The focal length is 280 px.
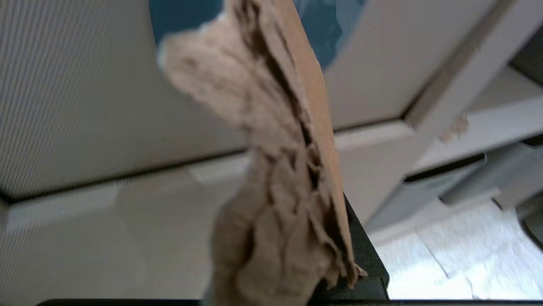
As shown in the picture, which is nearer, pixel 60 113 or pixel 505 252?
pixel 60 113

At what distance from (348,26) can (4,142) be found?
6.04 inches

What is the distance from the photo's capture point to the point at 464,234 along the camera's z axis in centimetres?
85.1

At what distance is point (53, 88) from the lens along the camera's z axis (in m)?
0.095

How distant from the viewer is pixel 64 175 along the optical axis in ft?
0.421

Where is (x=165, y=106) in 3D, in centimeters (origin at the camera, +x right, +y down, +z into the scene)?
(-4.8, -2.2, 12.3)

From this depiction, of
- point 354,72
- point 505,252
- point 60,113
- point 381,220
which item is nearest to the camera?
point 60,113

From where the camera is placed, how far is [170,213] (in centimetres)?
17.7

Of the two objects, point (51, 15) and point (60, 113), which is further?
point (60, 113)

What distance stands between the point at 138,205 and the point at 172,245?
0.062 meters

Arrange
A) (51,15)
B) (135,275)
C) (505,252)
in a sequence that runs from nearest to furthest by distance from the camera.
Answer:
1. (51,15)
2. (135,275)
3. (505,252)

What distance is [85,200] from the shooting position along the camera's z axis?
0.145 meters

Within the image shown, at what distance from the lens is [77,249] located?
0.159 m

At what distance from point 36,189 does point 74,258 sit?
59 millimetres

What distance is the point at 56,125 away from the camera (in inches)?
4.21

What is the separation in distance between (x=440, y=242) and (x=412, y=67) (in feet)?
2.692

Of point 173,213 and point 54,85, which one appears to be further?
point 173,213

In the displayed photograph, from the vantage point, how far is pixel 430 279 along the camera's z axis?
73.8 cm

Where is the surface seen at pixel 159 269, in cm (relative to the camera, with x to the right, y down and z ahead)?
(-9.4, 9.5, 22.9)

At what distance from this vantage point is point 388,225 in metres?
0.782

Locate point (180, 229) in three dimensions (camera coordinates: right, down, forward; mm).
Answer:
(-65, 53, 197)

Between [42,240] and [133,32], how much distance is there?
0.408 ft

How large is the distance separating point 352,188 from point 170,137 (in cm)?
21.2
